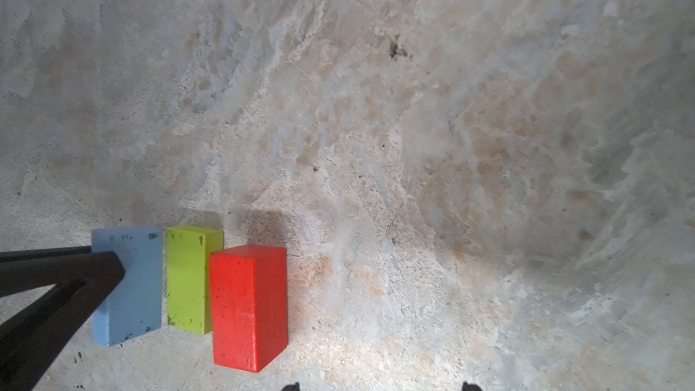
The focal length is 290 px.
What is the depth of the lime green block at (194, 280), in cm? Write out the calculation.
Real size ≈ 6.2 cm
Opposite edges: (194, 226), (194, 333)
Size in the image = 333 − 226 = 107 px
Distance = focal length × real size ÷ size in the image = 290 × 6.2 ÷ 107 = 16.8 cm
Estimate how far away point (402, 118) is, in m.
0.15
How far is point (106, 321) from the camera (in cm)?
16.3
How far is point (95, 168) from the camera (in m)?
0.21
